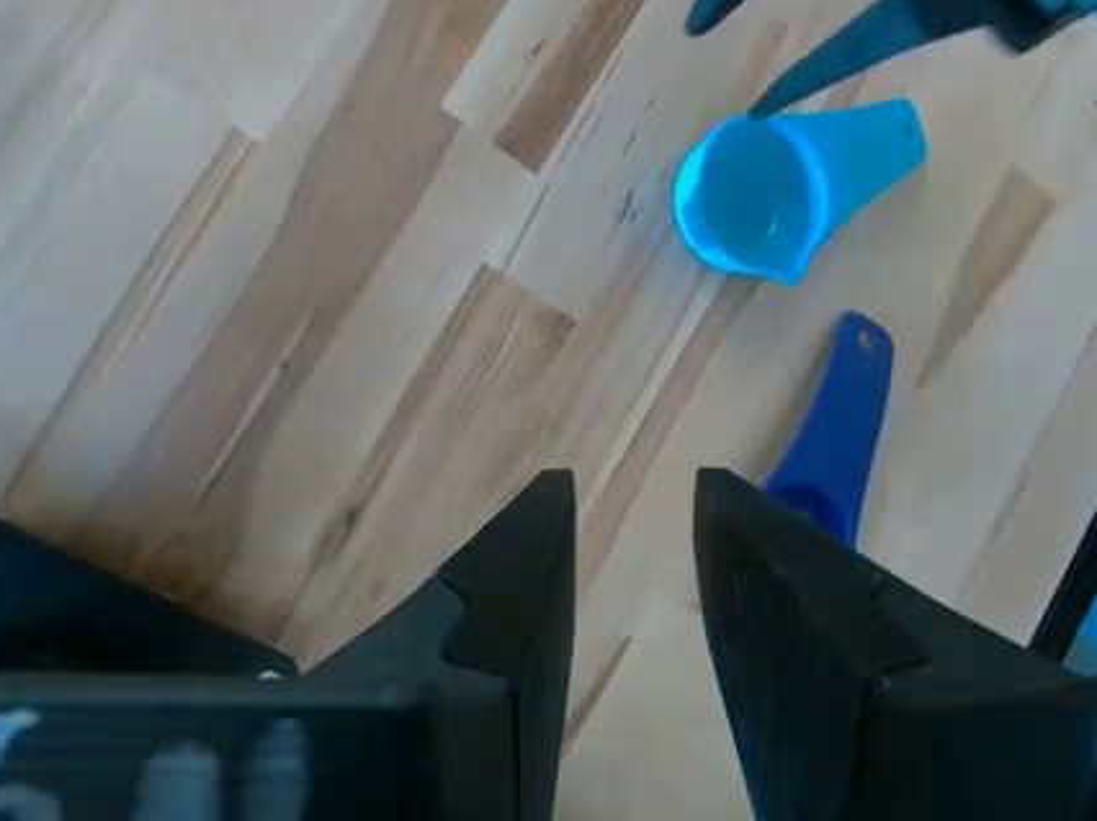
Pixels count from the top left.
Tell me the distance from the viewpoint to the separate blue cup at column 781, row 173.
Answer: ~31.5 cm
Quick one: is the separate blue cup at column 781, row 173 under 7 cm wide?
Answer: Yes
